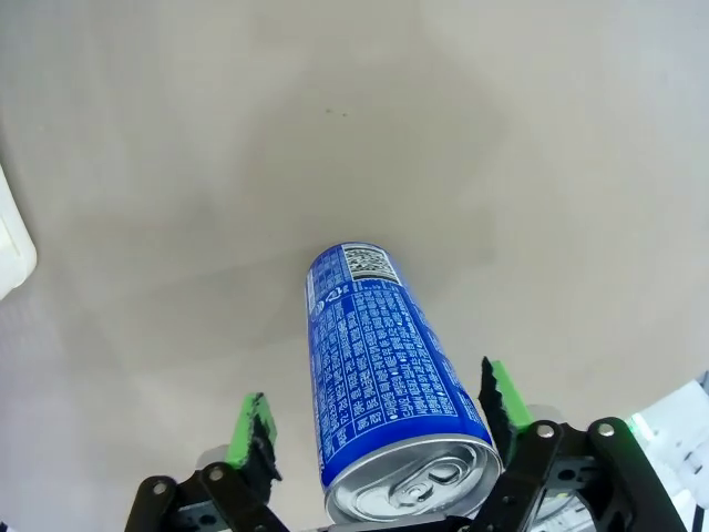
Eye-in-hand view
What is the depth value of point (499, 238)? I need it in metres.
0.218 m
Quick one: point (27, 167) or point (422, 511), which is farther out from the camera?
Point (27, 167)
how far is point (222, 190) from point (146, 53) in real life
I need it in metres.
0.078 m
